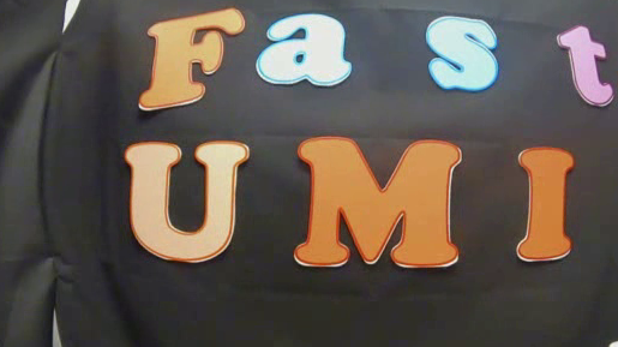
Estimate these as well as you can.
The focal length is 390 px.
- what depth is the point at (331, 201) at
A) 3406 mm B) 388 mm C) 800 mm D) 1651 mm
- C)
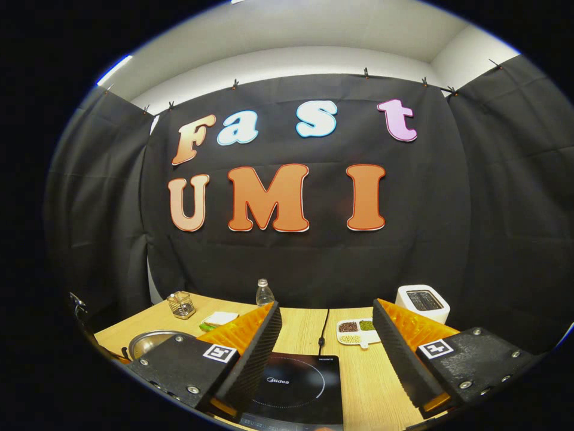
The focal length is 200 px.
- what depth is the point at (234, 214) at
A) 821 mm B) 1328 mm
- A)
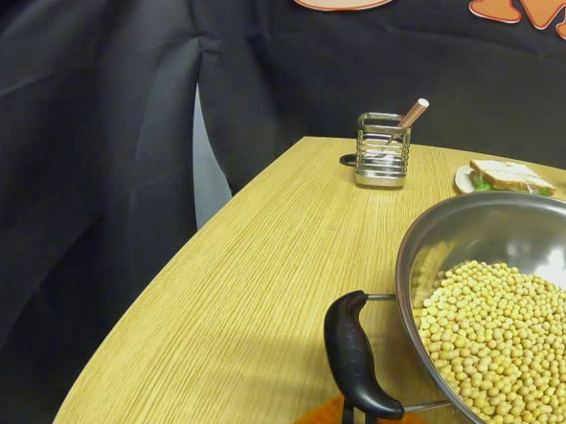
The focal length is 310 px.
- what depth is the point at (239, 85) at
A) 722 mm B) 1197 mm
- A)
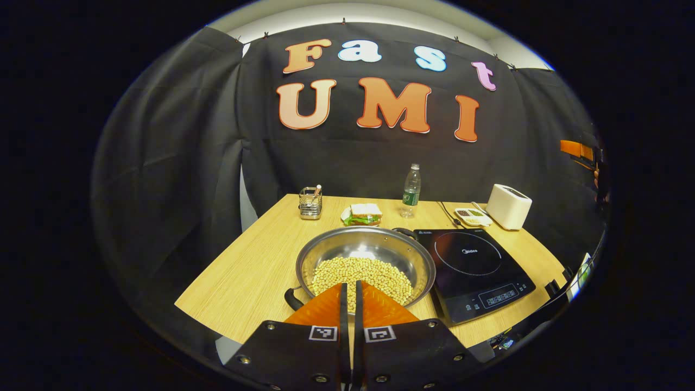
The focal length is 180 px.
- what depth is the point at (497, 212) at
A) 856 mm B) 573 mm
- B)
